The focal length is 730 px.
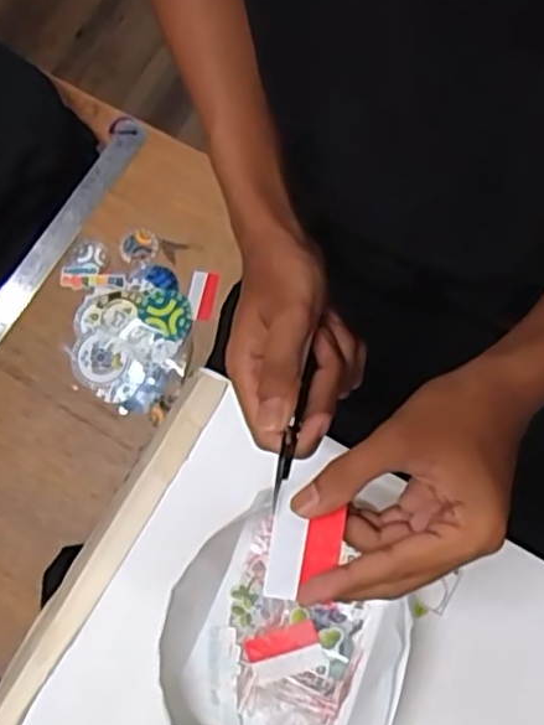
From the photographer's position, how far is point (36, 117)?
0.769 meters

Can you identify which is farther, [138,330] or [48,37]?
[48,37]

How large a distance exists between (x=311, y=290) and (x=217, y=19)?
182 millimetres

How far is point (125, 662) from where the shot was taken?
0.562m

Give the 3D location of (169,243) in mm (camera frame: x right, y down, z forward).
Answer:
(-108, -127, 780)

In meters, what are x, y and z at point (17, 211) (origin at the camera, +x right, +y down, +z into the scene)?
(-0.251, -0.151, 0.737)

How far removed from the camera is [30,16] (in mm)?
1715

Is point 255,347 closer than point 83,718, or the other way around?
point 255,347

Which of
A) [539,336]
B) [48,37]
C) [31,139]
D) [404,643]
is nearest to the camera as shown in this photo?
[539,336]

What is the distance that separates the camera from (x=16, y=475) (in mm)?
757

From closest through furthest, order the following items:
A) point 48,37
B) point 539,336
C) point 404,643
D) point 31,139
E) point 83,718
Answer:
point 539,336 < point 404,643 < point 83,718 < point 31,139 < point 48,37

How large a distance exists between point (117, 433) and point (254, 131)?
40.5 cm

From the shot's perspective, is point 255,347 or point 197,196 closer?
point 255,347

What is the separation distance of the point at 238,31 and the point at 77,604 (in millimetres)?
421

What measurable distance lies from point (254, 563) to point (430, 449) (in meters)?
0.240

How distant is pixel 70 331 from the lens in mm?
777

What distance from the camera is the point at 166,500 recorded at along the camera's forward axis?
22.68 inches

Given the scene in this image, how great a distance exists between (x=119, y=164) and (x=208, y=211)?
4.39 inches

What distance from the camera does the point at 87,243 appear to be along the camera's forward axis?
0.785 metres

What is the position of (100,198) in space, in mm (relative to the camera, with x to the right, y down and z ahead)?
(-184, -178, 799)

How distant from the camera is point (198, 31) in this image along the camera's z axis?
1.459 feet

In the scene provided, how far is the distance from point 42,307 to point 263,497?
0.357 metres

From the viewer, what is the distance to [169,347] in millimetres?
761
